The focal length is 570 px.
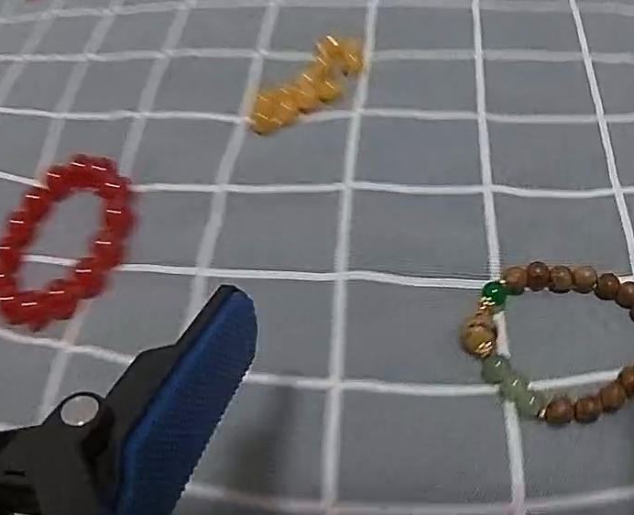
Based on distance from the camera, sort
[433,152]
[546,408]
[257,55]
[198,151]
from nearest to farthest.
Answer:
[546,408]
[433,152]
[198,151]
[257,55]

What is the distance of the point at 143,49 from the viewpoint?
10.52 inches

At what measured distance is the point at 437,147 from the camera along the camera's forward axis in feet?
0.679

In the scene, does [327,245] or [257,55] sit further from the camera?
[257,55]

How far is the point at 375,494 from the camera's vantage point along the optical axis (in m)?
0.147

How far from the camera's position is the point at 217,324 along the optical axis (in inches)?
4.30

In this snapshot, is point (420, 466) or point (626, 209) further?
point (626, 209)

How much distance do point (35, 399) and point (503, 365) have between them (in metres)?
0.159

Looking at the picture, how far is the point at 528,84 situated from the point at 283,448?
17.2 cm

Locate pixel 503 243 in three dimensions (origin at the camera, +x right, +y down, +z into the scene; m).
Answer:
(0.062, -0.004, 0.182)

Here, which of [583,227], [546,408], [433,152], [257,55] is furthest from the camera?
[257,55]

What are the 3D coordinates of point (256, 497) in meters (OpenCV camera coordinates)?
(-0.021, 0.068, 0.152)

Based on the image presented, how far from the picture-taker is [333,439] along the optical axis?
0.157m

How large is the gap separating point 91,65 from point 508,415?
0.251 meters

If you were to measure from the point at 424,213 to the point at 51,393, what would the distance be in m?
0.149

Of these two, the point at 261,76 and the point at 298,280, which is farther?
the point at 261,76

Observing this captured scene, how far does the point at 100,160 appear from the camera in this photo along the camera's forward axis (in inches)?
9.09

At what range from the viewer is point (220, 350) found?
10.9 centimetres

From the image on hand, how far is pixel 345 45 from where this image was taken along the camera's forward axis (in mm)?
241

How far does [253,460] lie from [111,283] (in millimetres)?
86

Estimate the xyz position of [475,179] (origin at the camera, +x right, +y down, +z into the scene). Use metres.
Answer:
(0.057, -0.028, 0.198)

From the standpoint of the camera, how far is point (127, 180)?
22.8cm

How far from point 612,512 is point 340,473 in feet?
0.245
